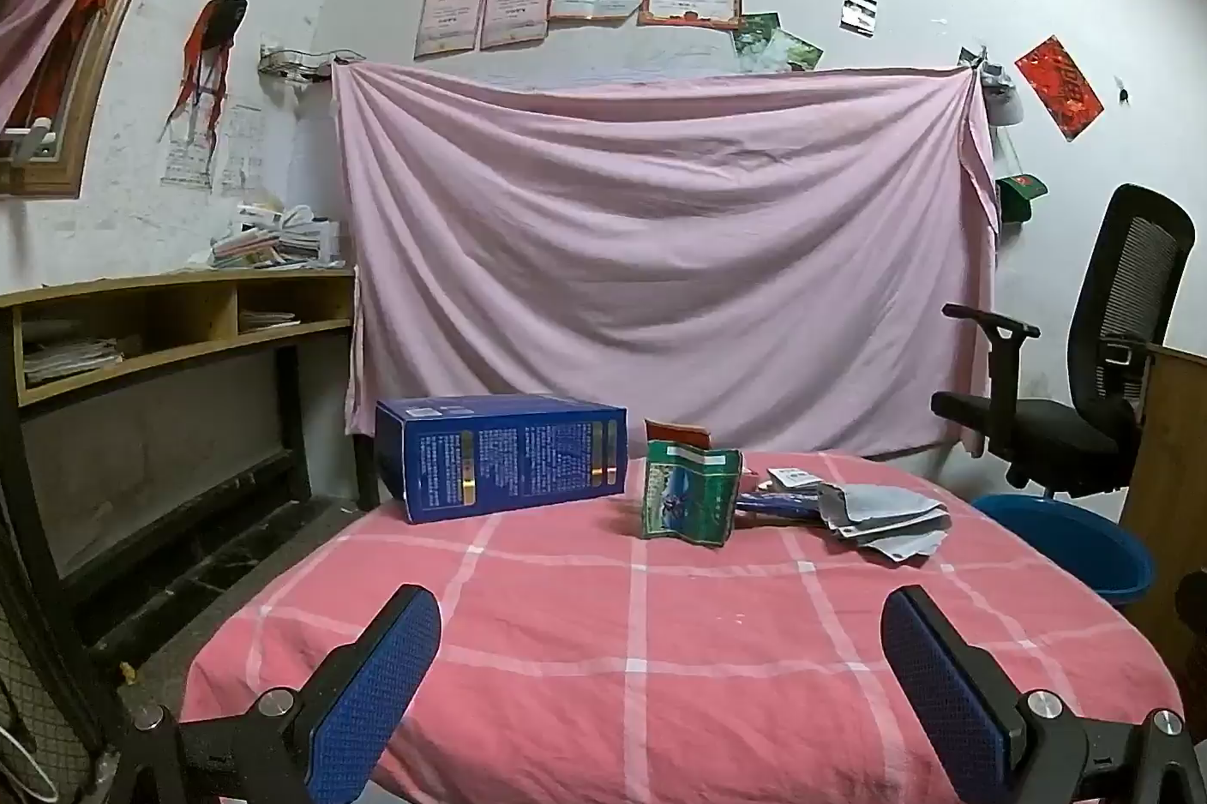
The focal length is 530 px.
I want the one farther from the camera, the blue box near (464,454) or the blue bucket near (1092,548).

the blue bucket

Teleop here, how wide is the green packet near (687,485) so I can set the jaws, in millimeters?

roughly 61 millimeters

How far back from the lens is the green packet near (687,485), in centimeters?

roughly 35.1 centimeters

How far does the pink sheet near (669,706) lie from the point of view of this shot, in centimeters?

roughly 19.8 centimeters

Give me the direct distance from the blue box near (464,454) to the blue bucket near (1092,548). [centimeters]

roughly 72.6 centimeters

